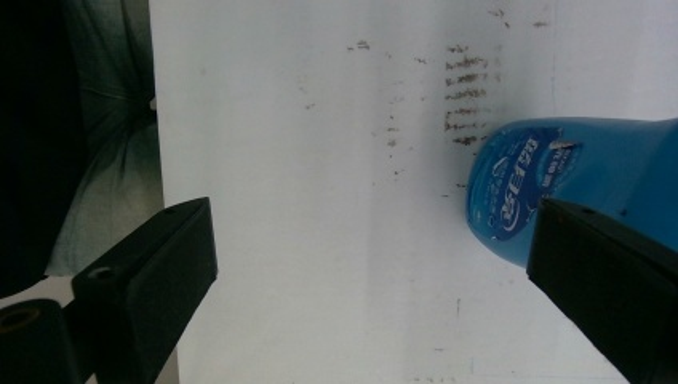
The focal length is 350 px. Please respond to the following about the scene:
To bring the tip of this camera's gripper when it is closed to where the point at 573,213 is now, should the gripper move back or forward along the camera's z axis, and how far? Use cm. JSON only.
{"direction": "back", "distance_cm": 2.9}

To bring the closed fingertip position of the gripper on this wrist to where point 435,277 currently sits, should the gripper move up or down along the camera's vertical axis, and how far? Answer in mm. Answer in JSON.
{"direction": "down", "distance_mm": 62}

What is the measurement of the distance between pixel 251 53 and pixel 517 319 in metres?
0.29

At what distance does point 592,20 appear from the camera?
24.1 centimetres

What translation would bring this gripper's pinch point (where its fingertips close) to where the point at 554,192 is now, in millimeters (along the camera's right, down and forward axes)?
(89, -6, 44)

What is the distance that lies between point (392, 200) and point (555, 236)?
18.1 centimetres

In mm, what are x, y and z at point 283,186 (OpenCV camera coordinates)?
(-43, -4, 274)

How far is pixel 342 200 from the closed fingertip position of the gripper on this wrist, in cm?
16.0

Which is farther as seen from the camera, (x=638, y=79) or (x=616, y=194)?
(x=638, y=79)

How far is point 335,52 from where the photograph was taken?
25.7cm

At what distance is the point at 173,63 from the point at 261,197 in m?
0.12

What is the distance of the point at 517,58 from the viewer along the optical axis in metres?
0.25

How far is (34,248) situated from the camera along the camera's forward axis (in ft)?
1.18

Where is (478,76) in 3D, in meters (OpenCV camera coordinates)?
(0.102, -0.084, 0.251)

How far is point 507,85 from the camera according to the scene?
25.1 centimetres

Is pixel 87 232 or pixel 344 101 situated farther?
pixel 87 232

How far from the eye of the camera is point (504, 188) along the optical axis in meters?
0.20

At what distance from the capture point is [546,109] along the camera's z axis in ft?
0.82

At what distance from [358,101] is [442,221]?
0.11 meters

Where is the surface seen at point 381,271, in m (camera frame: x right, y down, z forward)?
(0.034, 0.064, 0.277)

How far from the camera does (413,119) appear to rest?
0.26 meters

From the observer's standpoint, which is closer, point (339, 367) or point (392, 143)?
point (392, 143)

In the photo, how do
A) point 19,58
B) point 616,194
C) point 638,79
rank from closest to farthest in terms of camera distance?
1. point 616,194
2. point 638,79
3. point 19,58

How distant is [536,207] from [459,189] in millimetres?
99

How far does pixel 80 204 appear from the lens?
385 millimetres

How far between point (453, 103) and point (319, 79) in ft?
0.33

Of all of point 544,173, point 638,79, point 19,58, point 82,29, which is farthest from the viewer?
point 82,29
